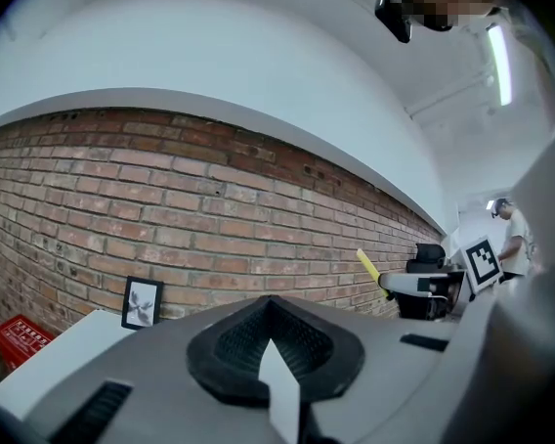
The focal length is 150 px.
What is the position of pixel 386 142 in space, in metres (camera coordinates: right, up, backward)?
(0.674, 0.480, -0.732)

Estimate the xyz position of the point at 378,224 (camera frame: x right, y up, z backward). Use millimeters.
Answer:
(620, -17, -819)

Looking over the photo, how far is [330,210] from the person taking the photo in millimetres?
646

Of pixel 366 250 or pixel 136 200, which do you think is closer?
pixel 136 200

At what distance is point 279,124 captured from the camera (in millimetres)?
430

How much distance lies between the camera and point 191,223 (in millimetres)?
403

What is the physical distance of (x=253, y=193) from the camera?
49.9 centimetres

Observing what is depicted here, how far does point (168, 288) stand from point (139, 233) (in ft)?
0.624

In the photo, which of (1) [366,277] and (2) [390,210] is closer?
(1) [366,277]

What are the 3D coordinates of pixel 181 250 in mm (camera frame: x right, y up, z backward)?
(-286, -88, -383)

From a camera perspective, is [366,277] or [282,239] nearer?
[282,239]

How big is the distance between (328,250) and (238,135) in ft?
1.944

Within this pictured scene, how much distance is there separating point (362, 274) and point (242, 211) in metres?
0.688

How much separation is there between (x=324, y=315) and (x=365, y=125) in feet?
2.993

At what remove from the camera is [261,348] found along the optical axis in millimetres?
87

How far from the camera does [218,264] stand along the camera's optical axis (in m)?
0.427

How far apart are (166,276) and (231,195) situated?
1.070ft

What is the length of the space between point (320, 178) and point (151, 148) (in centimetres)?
67.2

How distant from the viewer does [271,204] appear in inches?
20.59

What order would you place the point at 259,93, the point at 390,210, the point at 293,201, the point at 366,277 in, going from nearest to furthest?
the point at 259,93 → the point at 293,201 → the point at 366,277 → the point at 390,210

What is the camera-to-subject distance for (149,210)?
0.350m

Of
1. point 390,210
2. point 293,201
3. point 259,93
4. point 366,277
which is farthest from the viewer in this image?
point 390,210

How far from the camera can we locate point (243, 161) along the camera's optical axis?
1.613 feet
